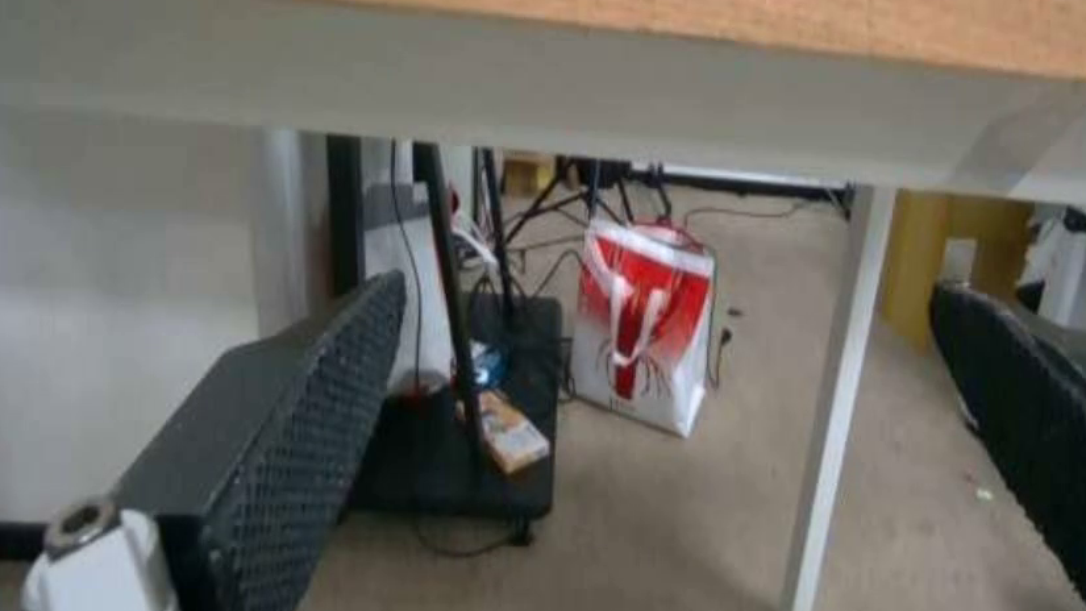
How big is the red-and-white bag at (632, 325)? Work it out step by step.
Real span: about 28.5 cm
Opposite edges: (576, 319), (707, 335)
Span in pixels = sqrt((707 - 576)^2 + (335 - 319)^2) = 132 px
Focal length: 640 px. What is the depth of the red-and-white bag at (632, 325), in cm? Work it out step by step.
Depth = focal length * real span / span in pixels = 640 * 28.5 / 132 = 138.2 cm
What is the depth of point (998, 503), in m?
1.294
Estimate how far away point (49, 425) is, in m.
0.912
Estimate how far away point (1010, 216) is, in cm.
176.4
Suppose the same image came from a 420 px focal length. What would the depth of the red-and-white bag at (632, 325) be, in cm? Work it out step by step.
Depth = focal length * real span / span in pixels = 420 * 28.5 / 132 = 90.7 cm
